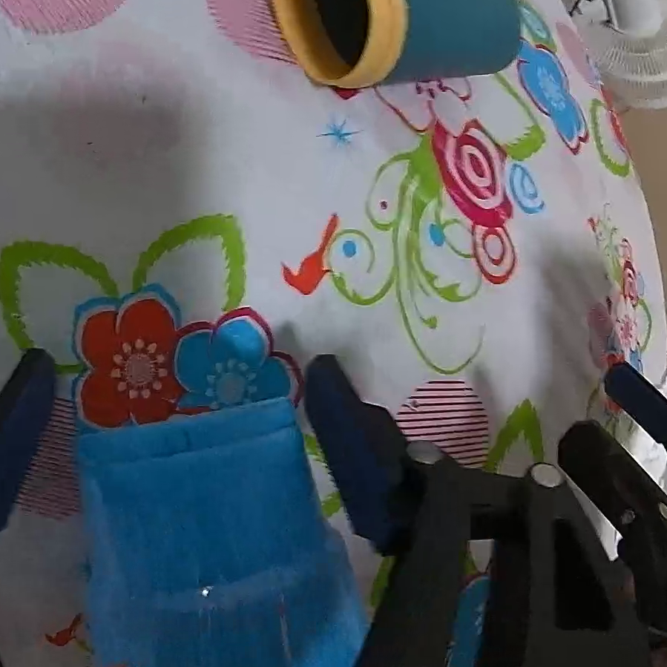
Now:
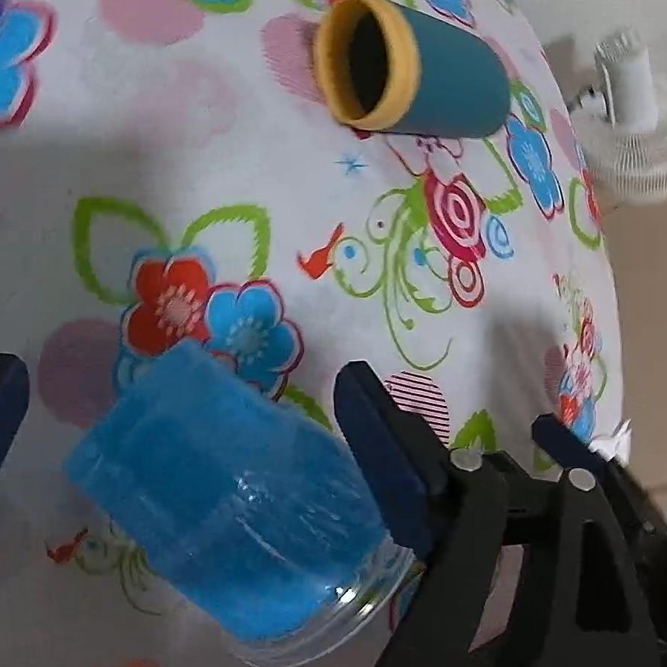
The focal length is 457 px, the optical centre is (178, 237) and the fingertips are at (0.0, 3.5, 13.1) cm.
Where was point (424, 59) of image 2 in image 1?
out of view
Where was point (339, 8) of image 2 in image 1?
out of view
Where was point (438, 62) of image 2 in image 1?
out of view
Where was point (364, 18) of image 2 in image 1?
out of view
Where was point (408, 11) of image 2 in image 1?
out of view
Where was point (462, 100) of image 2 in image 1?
[463, 30]
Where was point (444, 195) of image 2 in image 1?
[457, 149]
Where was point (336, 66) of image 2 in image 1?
[302, 13]
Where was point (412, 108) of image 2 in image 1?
[405, 50]
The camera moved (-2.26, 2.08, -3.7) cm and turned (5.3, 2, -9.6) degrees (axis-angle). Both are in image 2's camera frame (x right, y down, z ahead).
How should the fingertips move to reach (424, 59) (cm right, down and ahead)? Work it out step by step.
Same point in image 1: out of view, so can't triangulate
Depth ≈ 16.7 cm
Right of the camera ≈ 10.7 cm
Down from the camera ≈ -7.7 cm
From the fingertips = (right, down, depth) - fingertips = (10.7, -7.7, 16.7) - (0.0, 3.5, 13.1) = (10.7, -11.2, 3.6) cm
Would closing now pinch that exact spot? no
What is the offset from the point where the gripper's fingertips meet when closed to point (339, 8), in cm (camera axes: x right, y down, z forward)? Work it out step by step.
Same point in image 1: out of view, so can't triangulate
Depth ≈ 19.3 cm
Right of the camera ≈ 7.9 cm
Down from the camera ≈ -11.2 cm
From the fingertips = (right, down, depth) - fingertips = (7.9, -11.2, 19.3) - (0.0, 3.5, 13.1) = (7.9, -14.7, 6.2) cm
Would closing now pinch that exact spot? no
